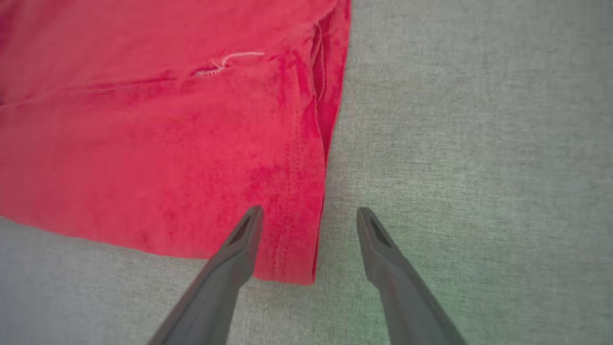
distance camera to the garment at [167, 133] - 5.5 inches
camera depth of pixel [492, 148] - 4.4 inches
farther from camera (pixel [361, 311] vs pixel [206, 277]) - Pixel [361, 311]
camera range to pixel [414, 121] - 4.7 inches
pixel [376, 313] distance from viewpoint - 4.3 inches
depth to pixel [516, 75] - 4.6 inches
Distance (pixel [361, 311], the garment at [167, 133]) - 5.7 inches
viewer distance to pixel [308, 243] - 4.6 inches
